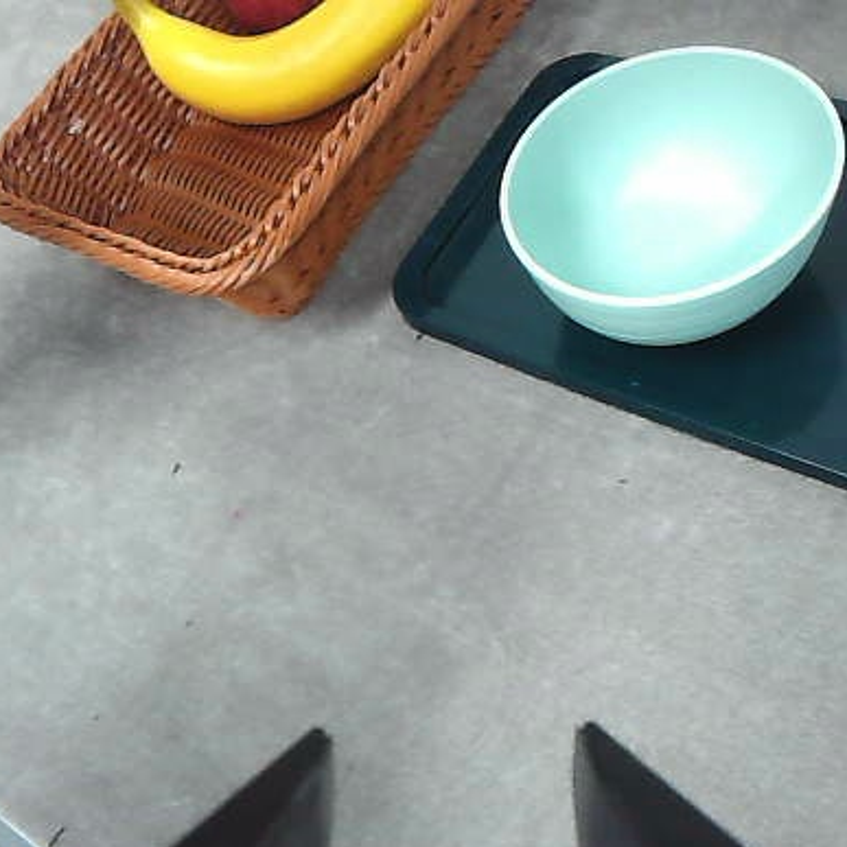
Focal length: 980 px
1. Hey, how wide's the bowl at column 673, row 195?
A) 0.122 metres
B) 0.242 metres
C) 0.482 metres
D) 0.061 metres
A
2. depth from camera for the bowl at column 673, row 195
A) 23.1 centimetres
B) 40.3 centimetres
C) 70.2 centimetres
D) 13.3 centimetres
B
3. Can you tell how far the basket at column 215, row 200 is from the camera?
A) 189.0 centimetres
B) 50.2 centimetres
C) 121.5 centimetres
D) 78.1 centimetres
B
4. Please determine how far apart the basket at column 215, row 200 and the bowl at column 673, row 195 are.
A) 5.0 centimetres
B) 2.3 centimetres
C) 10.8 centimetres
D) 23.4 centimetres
D
